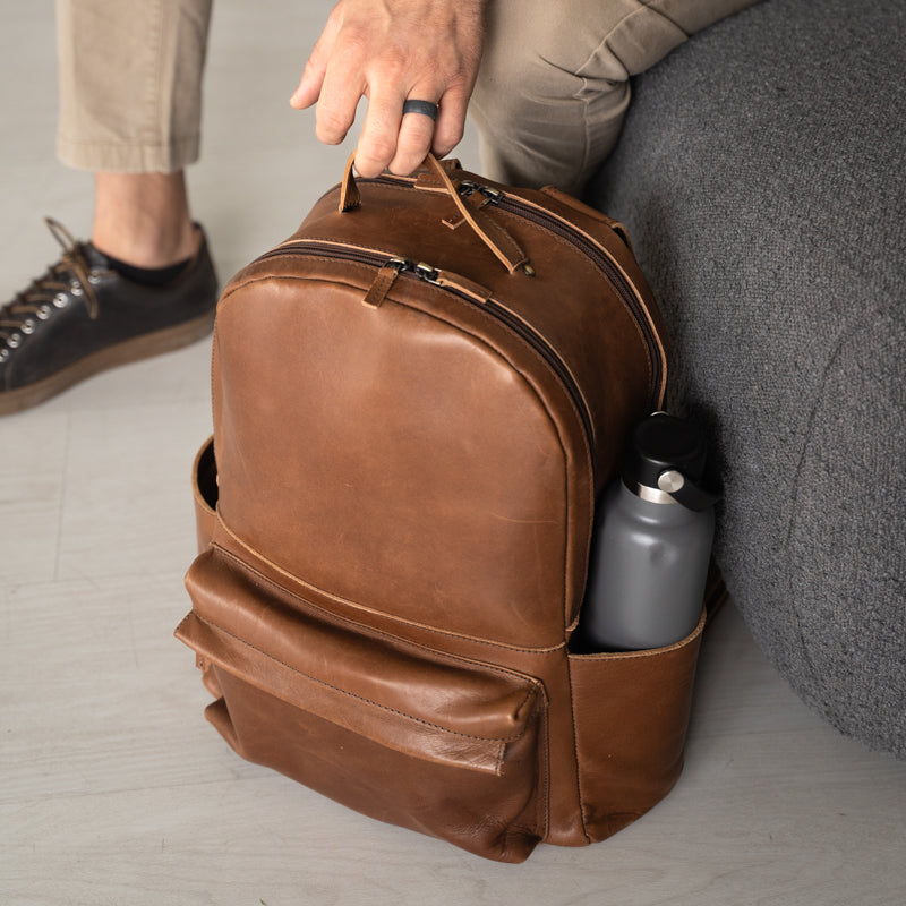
[request] For a 16 cm opening, is the brown leather backpack narrow enough? Write 1 for yes and 0 for no.
[reply] 0
[request] I'm about to grab the black bottle lid. How wide is it in cm?
[reply] Around 5.4 cm across.
[request] Am I right that the gray water bottle is wider than 4.3 cm? Write 1 for yes and 0 for no.
[reply] 1
[request] So how far is the brown leather backpack at pixel x=432, y=515 from the black bottle lid at pixel x=668, y=460 in cm?
[reply] Somewhere around 14.7 cm.
[request] Which is the bigger of the two objects in reality, the brown leather backpack or the backpack front pocket?
[reply] The brown leather backpack, by longest dimension.
[request] If I'm looking through this camera, how far away is the brown leather backpack in cm?
[reply] I'd estimate 93.0 cm.
